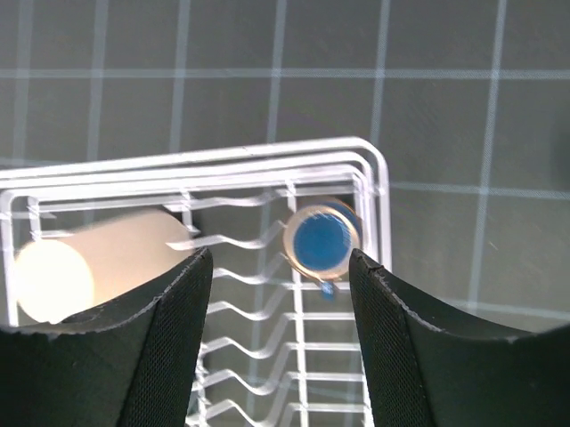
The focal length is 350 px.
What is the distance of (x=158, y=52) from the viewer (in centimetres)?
38.4

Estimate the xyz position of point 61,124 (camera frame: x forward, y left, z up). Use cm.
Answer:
(40.9, 26.6, 10.4)

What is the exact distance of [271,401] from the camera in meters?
0.366

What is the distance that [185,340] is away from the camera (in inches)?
4.26

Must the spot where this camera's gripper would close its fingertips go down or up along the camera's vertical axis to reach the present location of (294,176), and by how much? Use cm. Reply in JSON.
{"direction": "up", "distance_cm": 5.5}

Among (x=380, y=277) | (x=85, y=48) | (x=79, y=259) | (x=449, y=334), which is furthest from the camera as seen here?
(x=85, y=48)

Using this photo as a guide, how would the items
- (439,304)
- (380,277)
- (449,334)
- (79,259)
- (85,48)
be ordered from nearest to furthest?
(449,334)
(439,304)
(380,277)
(79,259)
(85,48)

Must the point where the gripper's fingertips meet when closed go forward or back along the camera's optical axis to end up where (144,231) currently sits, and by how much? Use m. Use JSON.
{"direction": "forward", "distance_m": 0.153}

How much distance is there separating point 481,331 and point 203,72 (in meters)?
0.377

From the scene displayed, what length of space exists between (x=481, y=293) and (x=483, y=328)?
301 mm

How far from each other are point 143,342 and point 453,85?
1.143 feet

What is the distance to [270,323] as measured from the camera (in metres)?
0.365

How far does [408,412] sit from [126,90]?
420 millimetres

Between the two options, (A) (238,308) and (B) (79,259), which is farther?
(A) (238,308)

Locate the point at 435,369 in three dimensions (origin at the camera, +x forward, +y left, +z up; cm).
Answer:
(6.2, -2.7, -2.8)

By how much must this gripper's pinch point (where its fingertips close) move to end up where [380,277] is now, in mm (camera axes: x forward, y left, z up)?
(-40, -32, -2)

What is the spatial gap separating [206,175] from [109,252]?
143 mm

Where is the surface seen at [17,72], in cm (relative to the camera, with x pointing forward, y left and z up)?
(42.0, 32.7, 17.1)

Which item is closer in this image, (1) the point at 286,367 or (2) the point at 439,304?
(2) the point at 439,304

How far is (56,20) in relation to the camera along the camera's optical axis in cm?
40.8

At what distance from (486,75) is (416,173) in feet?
0.361

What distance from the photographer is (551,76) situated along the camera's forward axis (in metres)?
0.312

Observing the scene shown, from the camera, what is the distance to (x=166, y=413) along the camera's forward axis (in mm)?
92

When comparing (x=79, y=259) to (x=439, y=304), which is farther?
(x=79, y=259)

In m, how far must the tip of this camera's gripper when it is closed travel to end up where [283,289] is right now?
0.221

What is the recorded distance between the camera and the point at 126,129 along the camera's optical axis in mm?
393

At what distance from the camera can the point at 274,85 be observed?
1.180 ft
